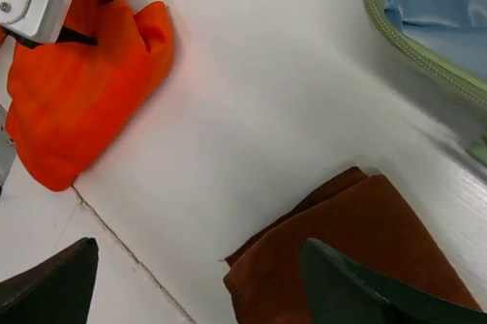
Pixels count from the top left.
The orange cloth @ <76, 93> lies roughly 28 cm from the fingertips.
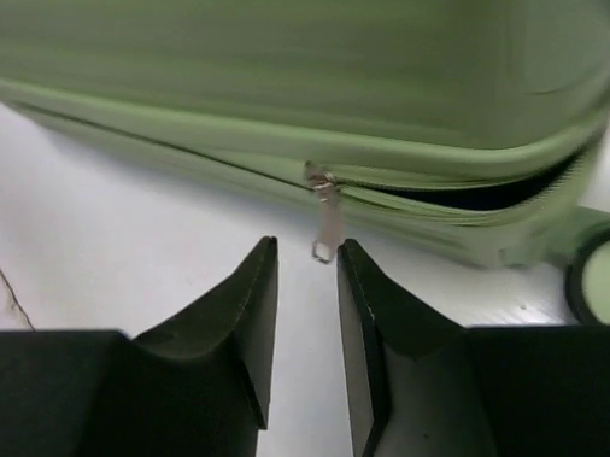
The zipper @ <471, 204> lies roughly 6 cm from the fingertips.
